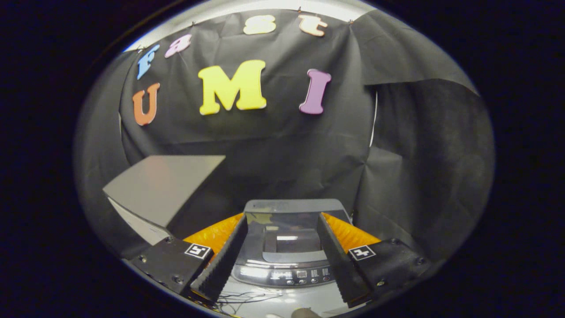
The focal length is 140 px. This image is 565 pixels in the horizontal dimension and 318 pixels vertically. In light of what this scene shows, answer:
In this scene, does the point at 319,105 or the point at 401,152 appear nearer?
the point at 401,152

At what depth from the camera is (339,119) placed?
0.723 meters

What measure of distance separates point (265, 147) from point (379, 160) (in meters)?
0.648

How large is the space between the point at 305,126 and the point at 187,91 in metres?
0.723

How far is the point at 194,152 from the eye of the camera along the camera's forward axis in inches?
28.15

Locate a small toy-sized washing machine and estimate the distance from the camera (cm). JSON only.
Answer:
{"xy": [288, 247], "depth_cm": 36.6}

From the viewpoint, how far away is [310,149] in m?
0.826

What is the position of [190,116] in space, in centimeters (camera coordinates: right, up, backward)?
(-53.0, 28.0, -61.4)

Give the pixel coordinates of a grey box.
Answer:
(163,187)

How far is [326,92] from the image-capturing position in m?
0.675

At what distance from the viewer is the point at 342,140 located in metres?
0.756

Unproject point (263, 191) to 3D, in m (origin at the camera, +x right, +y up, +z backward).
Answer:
(-0.151, -0.237, -0.918)

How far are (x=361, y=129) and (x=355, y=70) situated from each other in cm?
40.3

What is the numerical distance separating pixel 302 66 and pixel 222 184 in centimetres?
73.1

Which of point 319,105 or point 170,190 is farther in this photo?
point 319,105

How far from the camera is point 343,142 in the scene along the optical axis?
757 mm

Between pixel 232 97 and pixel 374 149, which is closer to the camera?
pixel 232 97

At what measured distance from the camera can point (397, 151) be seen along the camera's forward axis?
55.3 cm

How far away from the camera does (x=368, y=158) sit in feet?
2.389
